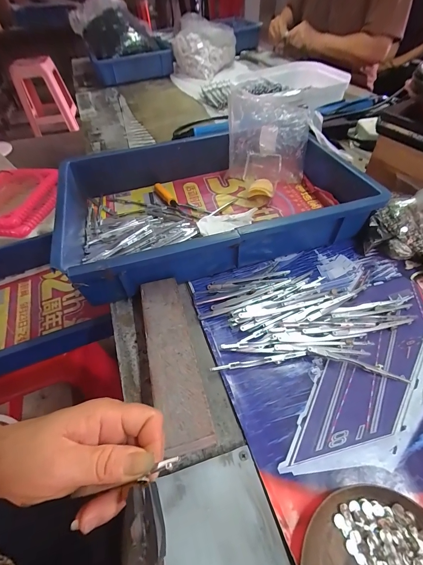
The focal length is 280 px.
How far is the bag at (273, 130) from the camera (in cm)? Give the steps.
Endpoints: (271, 93), (271, 181)
Physical span ≈ 15.7 cm
Apparent span = 181 - 93 = 88 px
Depth = focal length · physical span / apparent span = 280 · 15.7 / 88 = 50.0 cm
